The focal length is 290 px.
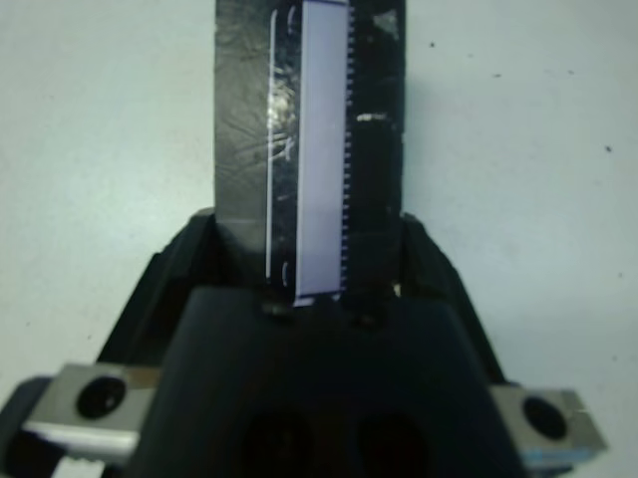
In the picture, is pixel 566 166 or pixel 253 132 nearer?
pixel 253 132

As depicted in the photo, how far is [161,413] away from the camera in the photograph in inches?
1.58

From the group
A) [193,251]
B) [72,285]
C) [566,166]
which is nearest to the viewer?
[193,251]

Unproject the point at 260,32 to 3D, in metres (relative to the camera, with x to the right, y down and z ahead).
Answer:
(-0.012, -0.059, 0.083)

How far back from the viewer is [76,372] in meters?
0.05

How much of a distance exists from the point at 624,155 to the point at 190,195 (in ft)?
0.63

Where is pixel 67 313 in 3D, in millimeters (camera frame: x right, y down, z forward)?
(-86, 26, 105)

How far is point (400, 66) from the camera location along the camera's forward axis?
8.6 cm

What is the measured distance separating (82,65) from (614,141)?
23.3cm

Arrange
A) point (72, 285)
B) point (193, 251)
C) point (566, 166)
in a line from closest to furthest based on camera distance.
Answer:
point (193, 251)
point (72, 285)
point (566, 166)

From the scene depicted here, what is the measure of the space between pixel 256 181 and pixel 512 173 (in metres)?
0.11

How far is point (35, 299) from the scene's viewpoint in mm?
105

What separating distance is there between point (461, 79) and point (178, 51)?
0.397 ft

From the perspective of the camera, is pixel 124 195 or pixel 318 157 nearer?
pixel 318 157

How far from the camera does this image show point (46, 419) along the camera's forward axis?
4.5 cm

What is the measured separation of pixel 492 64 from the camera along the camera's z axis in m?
0.13

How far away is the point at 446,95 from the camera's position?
125mm

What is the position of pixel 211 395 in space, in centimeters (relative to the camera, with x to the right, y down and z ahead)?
(-1.3, 2.2, 4.2)

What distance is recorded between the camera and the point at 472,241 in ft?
0.40

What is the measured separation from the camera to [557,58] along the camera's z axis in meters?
0.13

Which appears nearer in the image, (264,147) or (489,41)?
(264,147)

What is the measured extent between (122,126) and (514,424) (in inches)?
5.82

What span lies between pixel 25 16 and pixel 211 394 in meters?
0.18
